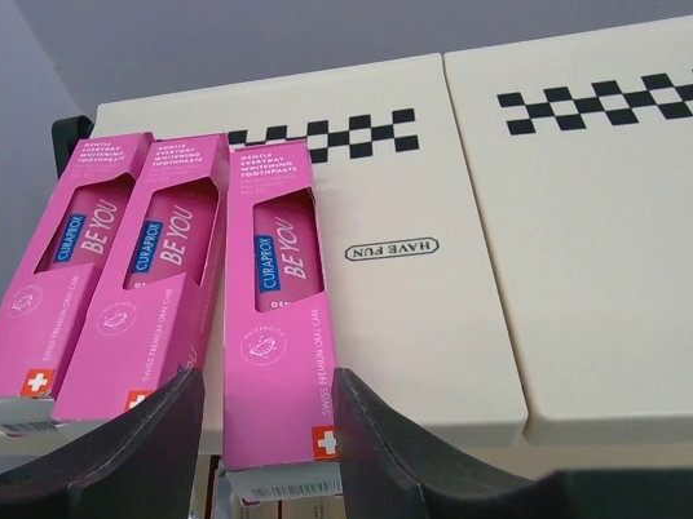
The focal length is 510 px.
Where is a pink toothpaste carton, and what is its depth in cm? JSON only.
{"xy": [146, 328], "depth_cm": 18.1}
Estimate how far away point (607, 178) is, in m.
0.231
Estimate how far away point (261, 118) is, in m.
0.308
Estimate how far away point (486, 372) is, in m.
0.184
